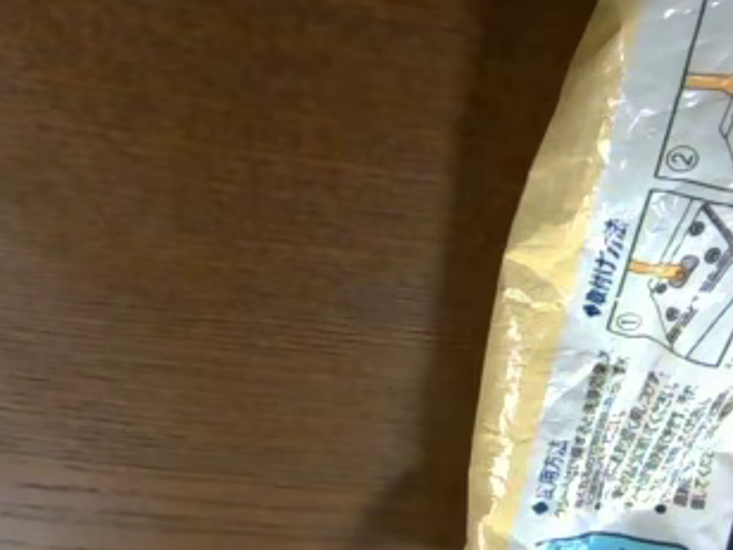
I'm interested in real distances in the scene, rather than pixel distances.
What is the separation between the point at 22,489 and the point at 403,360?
4.00 inches

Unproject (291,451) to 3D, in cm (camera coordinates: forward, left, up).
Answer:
(18.3, 1.8, -4.1)

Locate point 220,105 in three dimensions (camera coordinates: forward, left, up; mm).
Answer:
(145, 28, 32)

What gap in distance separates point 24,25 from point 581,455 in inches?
5.11

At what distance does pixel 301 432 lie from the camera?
0.592 feet

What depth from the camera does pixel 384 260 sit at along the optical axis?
15.9cm

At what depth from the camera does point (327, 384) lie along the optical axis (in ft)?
0.571

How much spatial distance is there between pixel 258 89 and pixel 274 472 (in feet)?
0.303

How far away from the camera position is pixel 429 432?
0.589ft

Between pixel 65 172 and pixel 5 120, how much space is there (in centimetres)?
1.5

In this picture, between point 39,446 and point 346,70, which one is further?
point 39,446

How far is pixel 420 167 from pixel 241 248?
0.132 ft

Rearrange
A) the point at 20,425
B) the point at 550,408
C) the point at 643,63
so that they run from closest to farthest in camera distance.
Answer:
the point at 643,63, the point at 550,408, the point at 20,425

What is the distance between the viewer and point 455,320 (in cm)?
16.5

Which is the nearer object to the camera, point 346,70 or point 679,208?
point 679,208

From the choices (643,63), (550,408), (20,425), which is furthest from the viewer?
(20,425)

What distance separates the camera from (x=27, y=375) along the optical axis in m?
0.175

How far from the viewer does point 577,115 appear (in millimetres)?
115

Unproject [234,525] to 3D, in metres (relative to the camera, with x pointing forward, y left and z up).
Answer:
(0.194, 0.033, -0.063)

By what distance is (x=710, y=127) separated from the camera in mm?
111

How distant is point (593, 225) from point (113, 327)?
104 millimetres

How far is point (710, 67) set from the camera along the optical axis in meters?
0.107

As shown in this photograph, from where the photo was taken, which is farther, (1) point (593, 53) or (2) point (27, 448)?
(2) point (27, 448)
